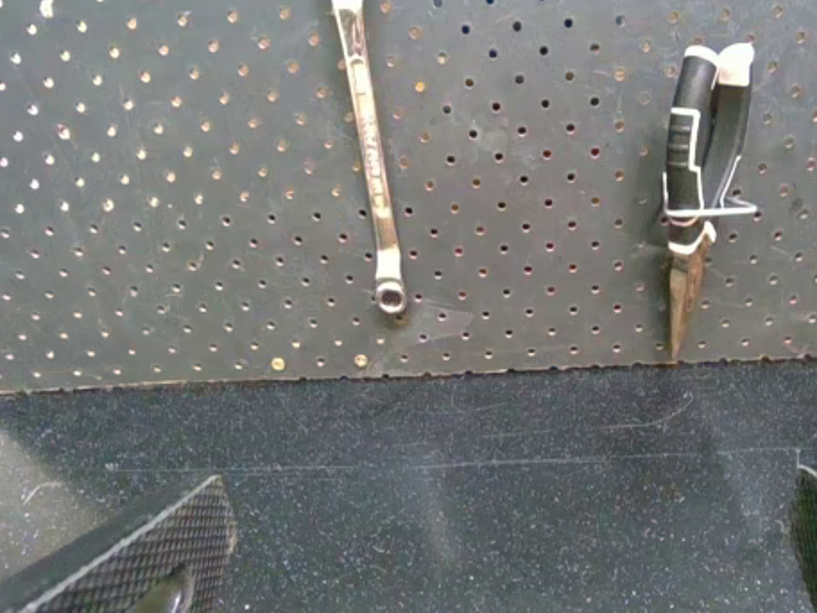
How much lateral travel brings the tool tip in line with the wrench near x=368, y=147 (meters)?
Approximately 0.083 meters left.
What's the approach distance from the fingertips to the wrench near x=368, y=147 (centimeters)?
The wrench near x=368, y=147: 23.3 centimeters.
